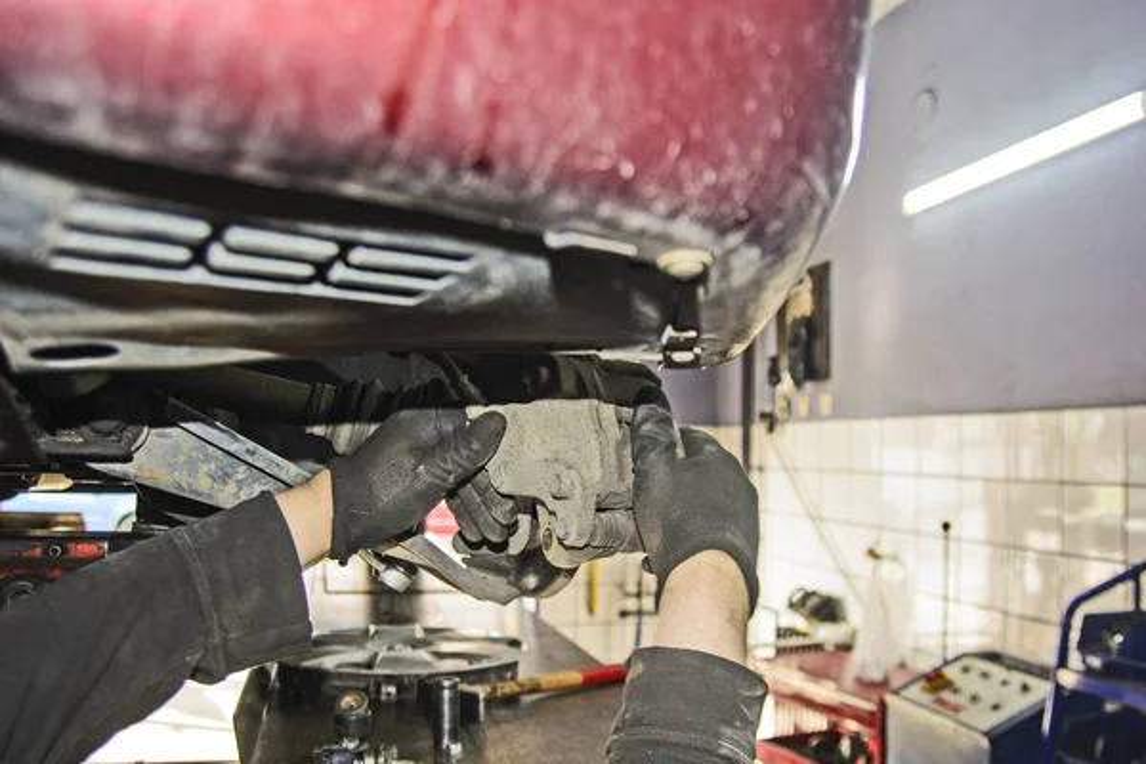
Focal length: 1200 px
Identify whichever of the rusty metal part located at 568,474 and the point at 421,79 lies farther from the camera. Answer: rusty metal part located at 568,474
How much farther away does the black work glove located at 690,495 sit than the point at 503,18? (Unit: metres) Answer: 0.356
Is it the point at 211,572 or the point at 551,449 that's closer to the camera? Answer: point at 211,572
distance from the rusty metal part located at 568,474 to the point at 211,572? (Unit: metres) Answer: 0.295
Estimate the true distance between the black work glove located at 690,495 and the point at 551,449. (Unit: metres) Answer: 0.122
